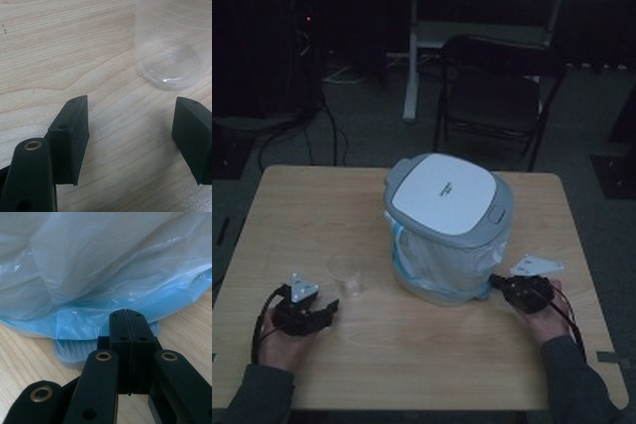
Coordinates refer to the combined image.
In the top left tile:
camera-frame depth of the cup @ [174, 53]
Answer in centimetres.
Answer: 9.7 cm
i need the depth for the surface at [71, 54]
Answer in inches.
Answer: 5.5 in
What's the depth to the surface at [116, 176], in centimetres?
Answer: 9.8 cm
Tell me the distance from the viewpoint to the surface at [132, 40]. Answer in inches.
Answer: 5.7 in
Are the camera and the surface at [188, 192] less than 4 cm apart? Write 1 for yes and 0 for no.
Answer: 0
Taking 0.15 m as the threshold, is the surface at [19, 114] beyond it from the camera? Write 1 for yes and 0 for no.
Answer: 0
